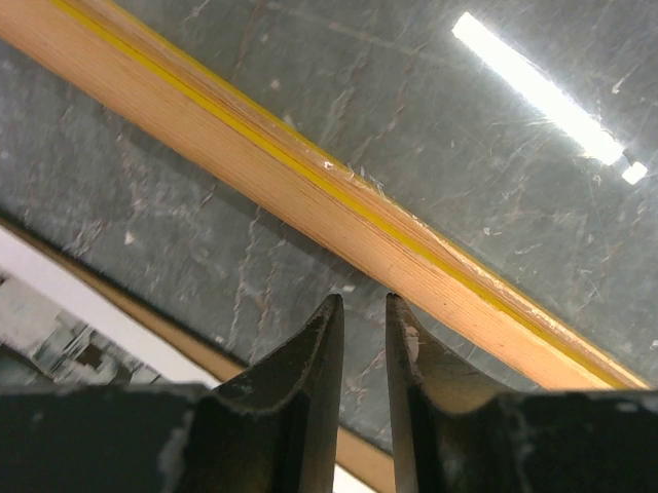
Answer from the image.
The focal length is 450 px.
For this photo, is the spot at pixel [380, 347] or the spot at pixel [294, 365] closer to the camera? spot at pixel [294, 365]
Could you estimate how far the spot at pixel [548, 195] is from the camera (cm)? 14.0
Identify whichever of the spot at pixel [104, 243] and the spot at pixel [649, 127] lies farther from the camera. spot at pixel [104, 243]
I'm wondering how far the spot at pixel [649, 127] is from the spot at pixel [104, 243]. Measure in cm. 18.0
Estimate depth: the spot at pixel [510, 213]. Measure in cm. 14.3
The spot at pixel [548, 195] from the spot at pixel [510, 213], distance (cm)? 1.3
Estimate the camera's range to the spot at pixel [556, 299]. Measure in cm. 15.5
